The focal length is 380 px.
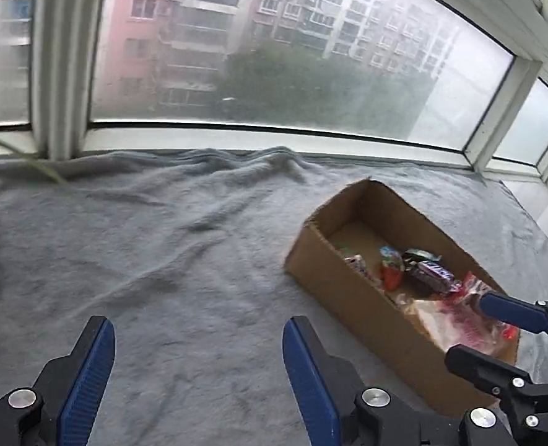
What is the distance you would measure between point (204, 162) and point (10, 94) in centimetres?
24.2

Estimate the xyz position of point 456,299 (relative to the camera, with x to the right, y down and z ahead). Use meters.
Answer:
(0.195, 0.078, 0.364)

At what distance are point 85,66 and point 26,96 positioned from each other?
8.9cm

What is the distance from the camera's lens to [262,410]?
10.21 inches

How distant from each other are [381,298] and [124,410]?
0.216 m

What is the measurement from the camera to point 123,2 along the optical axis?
1.058ft

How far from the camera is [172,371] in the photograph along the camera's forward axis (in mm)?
256

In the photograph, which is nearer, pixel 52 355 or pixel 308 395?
pixel 308 395

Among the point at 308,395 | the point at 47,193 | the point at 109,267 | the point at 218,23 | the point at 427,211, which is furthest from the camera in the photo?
the point at 427,211

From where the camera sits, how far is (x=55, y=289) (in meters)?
0.262

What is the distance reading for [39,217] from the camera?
11.96 inches

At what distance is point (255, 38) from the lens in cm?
42.9

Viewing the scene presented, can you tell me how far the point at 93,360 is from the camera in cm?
8.8

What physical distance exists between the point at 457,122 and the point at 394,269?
0.523 meters

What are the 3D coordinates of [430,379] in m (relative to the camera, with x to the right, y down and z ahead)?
(0.146, 0.136, 0.302)

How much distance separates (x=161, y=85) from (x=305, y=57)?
197mm

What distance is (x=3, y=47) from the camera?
28.5 centimetres

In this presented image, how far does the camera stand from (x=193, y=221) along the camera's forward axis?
37.3 centimetres

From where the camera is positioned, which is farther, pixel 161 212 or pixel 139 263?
pixel 161 212

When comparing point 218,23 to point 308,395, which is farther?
point 218,23

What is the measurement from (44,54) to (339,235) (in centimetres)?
36.9

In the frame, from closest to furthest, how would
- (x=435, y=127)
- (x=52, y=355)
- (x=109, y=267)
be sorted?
(x=52, y=355) < (x=109, y=267) < (x=435, y=127)

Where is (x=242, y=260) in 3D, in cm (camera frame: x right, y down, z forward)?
(-3.0, 3.6, 36.4)
